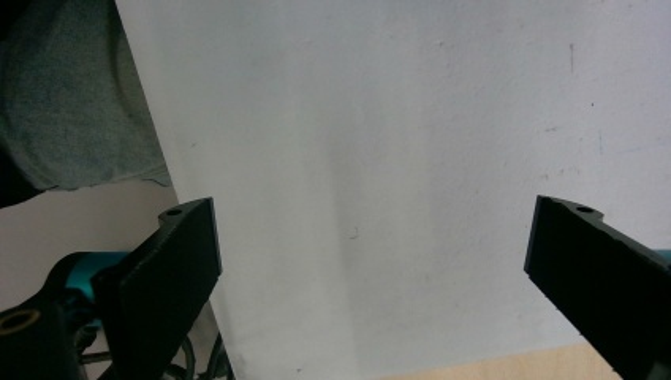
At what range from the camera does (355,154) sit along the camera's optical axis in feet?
0.658

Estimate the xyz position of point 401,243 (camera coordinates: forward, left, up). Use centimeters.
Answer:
(21.1, -4.0, -3.3)

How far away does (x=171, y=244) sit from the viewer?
0.249 feet

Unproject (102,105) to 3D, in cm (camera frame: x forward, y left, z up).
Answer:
(27.9, 19.0, 6.9)

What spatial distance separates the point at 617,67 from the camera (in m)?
0.189

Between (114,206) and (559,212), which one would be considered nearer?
(559,212)

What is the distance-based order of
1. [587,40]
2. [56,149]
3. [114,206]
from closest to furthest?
[587,40] → [56,149] → [114,206]

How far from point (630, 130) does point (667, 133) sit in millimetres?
21

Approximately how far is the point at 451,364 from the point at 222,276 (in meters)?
0.162

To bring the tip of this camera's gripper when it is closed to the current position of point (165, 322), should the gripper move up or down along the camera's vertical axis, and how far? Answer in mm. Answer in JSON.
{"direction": "down", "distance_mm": 22}

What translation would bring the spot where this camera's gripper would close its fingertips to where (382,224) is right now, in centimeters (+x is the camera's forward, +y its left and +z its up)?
(9.6, -2.0, -1.4)

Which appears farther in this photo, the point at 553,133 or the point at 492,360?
the point at 492,360

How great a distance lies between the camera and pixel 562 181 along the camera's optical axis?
7.98 inches

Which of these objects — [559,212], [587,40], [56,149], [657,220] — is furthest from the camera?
[56,149]

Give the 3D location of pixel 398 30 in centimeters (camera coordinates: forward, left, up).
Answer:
(18.7, -3.4, 8.6)

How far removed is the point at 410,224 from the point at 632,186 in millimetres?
133

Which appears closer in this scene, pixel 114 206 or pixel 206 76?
pixel 206 76

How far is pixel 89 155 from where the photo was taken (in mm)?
295

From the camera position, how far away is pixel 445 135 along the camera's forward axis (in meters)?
0.198

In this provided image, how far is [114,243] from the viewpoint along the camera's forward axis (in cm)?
82.7

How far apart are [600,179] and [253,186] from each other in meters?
0.206

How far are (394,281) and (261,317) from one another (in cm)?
8.9

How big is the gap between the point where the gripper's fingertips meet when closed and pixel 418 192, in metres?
0.101

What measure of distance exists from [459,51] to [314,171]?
4.14 inches

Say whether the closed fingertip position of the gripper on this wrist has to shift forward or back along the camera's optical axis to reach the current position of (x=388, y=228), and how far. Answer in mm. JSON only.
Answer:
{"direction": "forward", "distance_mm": 97}

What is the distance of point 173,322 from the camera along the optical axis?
7.6 centimetres

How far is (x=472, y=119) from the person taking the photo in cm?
19.6
